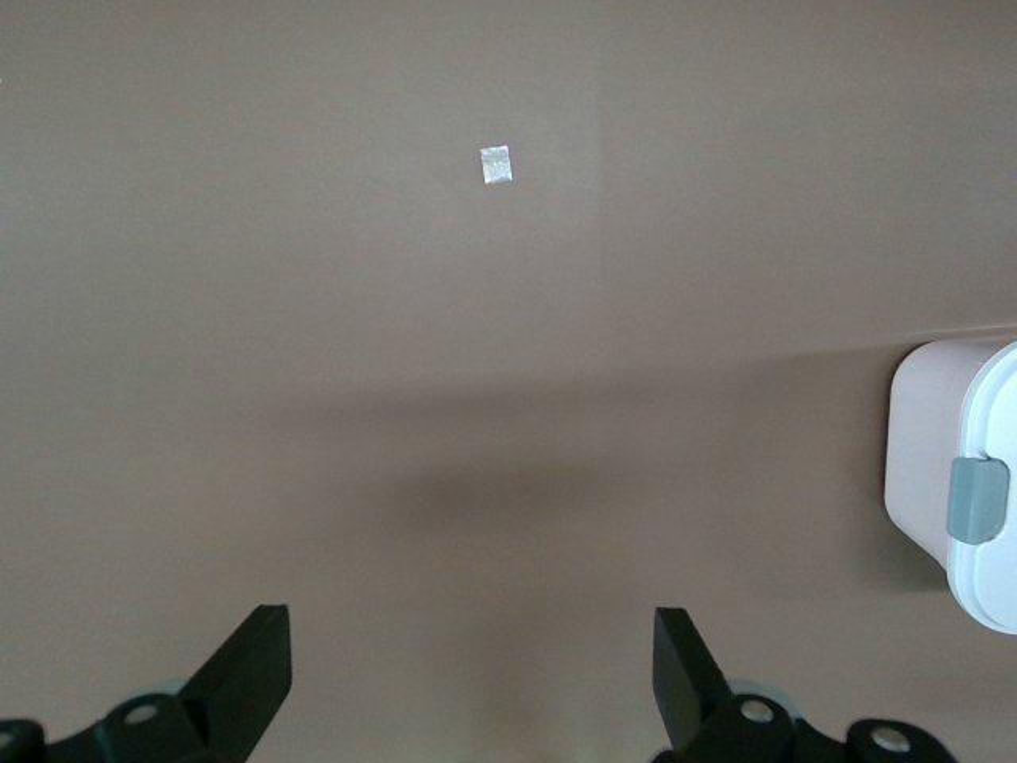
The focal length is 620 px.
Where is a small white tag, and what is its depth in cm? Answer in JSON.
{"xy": [496, 159], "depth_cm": 53.4}
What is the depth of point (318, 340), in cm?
57.1
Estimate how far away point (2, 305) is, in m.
0.56
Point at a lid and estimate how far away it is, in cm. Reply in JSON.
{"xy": [982, 491], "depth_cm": 44.5}
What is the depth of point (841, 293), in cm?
56.2
